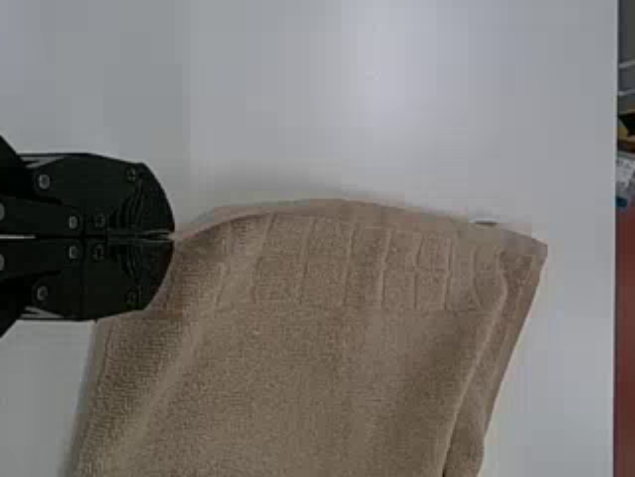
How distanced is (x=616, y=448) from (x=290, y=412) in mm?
2382

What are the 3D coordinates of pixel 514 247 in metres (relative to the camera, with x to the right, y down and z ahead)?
(0.163, 0.007, 0.354)

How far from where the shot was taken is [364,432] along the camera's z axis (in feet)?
0.960

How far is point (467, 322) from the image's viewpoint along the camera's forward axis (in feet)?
1.072

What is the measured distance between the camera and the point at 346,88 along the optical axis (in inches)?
11.41

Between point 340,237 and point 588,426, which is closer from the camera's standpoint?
point 340,237

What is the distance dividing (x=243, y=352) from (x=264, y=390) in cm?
2.8

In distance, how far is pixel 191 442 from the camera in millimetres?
239

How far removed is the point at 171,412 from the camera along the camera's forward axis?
23.5cm

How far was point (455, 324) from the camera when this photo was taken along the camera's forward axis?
323 mm

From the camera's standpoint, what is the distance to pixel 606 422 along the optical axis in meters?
0.435

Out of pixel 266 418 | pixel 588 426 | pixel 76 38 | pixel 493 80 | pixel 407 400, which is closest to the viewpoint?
pixel 76 38

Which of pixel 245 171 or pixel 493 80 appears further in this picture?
pixel 493 80

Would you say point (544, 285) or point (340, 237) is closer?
point (340, 237)

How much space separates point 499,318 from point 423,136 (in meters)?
0.159

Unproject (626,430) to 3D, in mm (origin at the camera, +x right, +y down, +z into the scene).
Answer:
(1468, 912, 2025)

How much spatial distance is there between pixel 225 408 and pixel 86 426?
7.1 cm

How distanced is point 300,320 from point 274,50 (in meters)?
0.169

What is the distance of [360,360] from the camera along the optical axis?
0.290 meters

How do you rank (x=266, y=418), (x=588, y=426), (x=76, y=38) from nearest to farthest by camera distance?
(x=76, y=38)
(x=266, y=418)
(x=588, y=426)

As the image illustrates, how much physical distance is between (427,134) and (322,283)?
14.2cm

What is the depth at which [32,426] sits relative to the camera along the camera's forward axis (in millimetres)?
207

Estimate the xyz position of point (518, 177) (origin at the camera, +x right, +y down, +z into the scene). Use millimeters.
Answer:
(175, -53, 371)
